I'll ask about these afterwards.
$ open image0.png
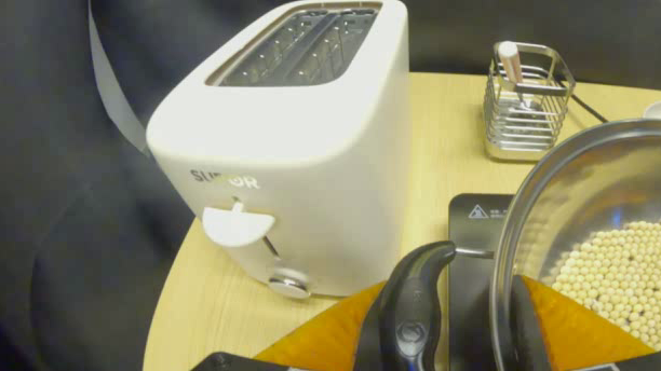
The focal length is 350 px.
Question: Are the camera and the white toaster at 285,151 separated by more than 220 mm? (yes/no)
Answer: No

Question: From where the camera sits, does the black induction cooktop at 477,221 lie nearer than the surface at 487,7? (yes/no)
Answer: Yes

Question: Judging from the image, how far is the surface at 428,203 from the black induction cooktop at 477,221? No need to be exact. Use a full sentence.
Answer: As the crow flies, the surface at 428,203 to the black induction cooktop at 477,221 is 81 mm.

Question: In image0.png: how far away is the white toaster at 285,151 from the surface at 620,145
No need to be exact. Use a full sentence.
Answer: Measured in 3D, the distance from the surface at 620,145 to the white toaster at 285,151 is 197 mm.

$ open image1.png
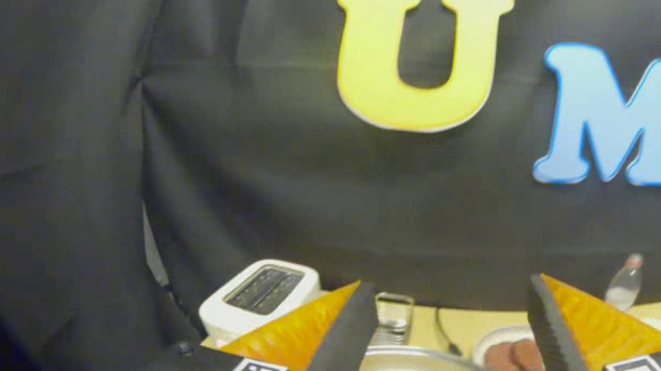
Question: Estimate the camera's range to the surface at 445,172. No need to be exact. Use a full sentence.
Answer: Relative to the camera, the surface at 445,172 sits at a depth of 632 mm.

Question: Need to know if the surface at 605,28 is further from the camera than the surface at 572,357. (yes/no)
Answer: Yes

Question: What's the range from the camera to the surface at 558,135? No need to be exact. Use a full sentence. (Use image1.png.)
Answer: Relative to the camera, the surface at 558,135 sits at a depth of 546 mm.

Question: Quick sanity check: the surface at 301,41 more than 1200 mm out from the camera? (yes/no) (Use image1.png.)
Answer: No

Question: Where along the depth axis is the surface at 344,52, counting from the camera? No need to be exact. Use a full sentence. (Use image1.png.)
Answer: The surface at 344,52 has a depth from the camera of 632 mm.

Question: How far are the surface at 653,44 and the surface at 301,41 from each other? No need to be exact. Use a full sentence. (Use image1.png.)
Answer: The real-world distance between the surface at 653,44 and the surface at 301,41 is approximately 768 mm.

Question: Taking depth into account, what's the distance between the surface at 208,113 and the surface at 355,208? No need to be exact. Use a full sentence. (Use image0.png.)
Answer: The Euclidean distance from the surface at 208,113 to the surface at 355,208 measures 87 mm.

